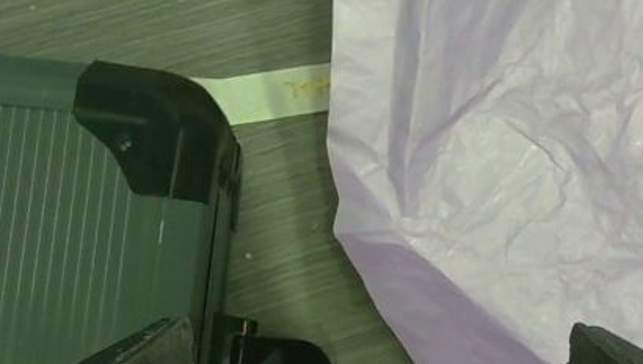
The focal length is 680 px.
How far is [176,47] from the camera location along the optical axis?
1.218 feet

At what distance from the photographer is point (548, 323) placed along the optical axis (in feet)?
1.119

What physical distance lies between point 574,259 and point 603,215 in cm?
2.8

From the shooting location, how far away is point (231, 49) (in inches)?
14.61

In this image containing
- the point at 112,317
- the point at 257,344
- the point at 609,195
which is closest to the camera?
the point at 112,317

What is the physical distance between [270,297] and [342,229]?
0.056 meters

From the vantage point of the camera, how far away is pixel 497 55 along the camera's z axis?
337 millimetres

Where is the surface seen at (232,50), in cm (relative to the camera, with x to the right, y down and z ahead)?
(-4.6, -6.8, 37.1)

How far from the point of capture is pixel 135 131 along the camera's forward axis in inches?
10.05

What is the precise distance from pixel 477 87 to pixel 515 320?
0.398 ft

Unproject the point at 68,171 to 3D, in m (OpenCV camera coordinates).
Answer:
(-0.090, -0.003, 0.253)

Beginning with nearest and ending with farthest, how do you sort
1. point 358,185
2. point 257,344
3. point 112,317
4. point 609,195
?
1. point 112,317
2. point 257,344
3. point 358,185
4. point 609,195

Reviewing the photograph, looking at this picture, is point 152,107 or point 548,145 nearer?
point 152,107

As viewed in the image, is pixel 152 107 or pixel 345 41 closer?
pixel 152 107

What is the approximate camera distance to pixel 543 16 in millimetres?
341

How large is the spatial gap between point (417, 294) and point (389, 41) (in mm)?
115

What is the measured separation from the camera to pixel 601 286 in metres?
0.345

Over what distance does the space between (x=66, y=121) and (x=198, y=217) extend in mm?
58

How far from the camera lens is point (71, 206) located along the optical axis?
25.1cm

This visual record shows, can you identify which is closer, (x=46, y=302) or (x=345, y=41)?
(x=46, y=302)

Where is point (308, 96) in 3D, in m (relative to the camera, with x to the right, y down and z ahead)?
(-0.006, -0.044, 0.367)

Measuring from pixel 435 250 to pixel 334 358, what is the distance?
76mm

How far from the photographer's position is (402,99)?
0.320m
